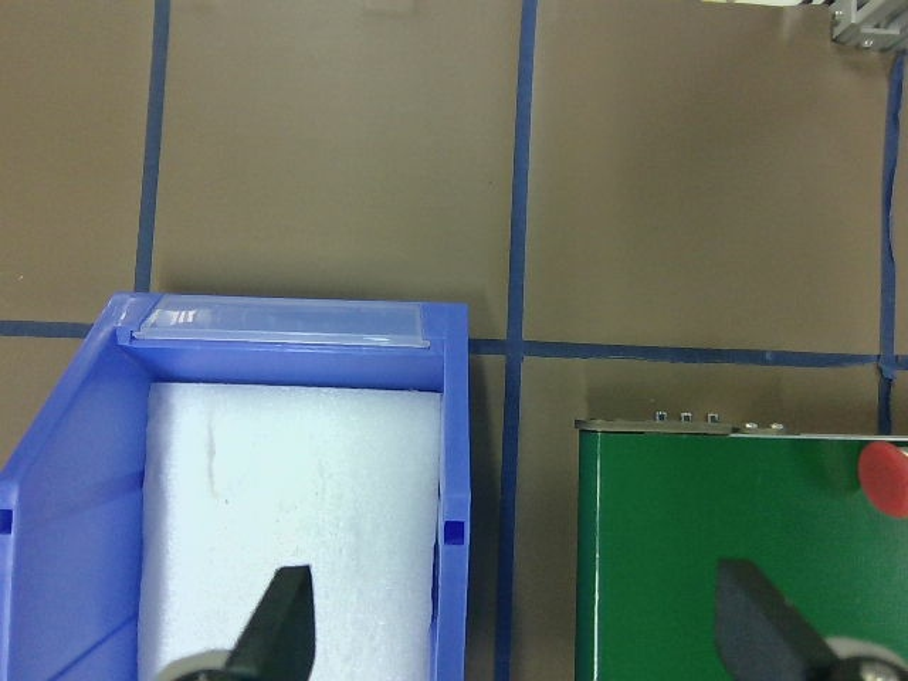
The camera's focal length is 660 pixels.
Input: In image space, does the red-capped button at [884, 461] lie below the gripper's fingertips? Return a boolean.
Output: False.
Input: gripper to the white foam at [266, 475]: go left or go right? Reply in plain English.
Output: Aligning the TCP with the white foam at [266, 475] requires a shift to the left.
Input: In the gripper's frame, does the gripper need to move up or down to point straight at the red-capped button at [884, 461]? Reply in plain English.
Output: For pointing at the red-capped button at [884, 461], the required vertical shift in gripper coordinates is down.
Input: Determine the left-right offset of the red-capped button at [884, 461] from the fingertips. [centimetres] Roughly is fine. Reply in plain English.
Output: Measured left/right from the fingertips, the red-capped button at [884, 461] sits 22 cm right.
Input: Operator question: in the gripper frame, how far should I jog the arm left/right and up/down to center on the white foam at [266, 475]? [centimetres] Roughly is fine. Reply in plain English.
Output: The alignment correction needed for the white foam at [266, 475] in the gripper's own frame is 13 cm left and 5 cm down.
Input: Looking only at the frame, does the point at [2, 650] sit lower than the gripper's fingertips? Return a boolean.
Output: True.
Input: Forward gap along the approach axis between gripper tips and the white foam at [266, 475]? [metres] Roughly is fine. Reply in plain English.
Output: The approach depth from the fingertips to the white foam at [266, 475] is about 0.22 m.
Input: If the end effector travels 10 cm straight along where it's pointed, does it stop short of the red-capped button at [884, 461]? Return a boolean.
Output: true
